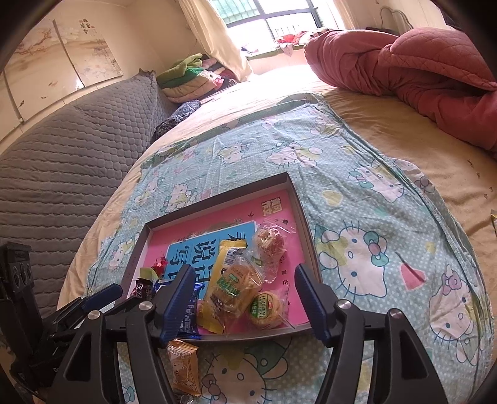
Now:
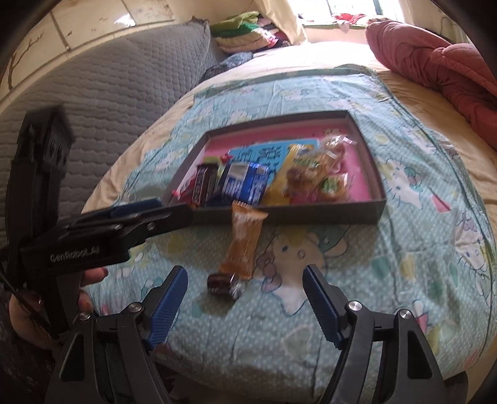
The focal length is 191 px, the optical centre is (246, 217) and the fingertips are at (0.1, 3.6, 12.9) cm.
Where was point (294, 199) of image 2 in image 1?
[224, 327]
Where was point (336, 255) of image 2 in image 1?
[276, 377]
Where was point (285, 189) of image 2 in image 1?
[215, 312]
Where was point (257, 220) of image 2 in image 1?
[189, 354]
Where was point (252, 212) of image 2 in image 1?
[183, 345]
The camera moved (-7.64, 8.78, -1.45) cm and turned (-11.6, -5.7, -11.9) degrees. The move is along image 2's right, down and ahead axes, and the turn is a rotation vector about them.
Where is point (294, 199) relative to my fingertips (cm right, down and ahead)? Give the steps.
In image 1: (224, 327)
Lens distortion: too large to triangulate
Depth by eye ≈ 21.4 cm
Right of the camera ≈ 5.6 cm
Down from the camera ≈ -2.0 cm
Offset = (right, down, depth) - fingertips = (5.6, -2.0, 21.4) - (0.1, 3.6, 12.9) = (5.5, -5.6, 8.5) cm
Would closing now pinch that exact spot? no
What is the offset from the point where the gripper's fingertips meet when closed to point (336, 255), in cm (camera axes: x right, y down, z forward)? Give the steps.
In image 1: (276, 377)
Lens distortion: too large to triangulate
Depth by eye ≈ 17.3 cm
Right of the camera ≈ 9.0 cm
Down from the camera ≈ 3.8 cm
Offset = (right, down, depth) - fingertips = (9.0, 3.8, 17.3) - (0.1, 3.6, 12.9) = (8.9, 0.2, 4.4) cm
Would closing now pinch that exact spot? no
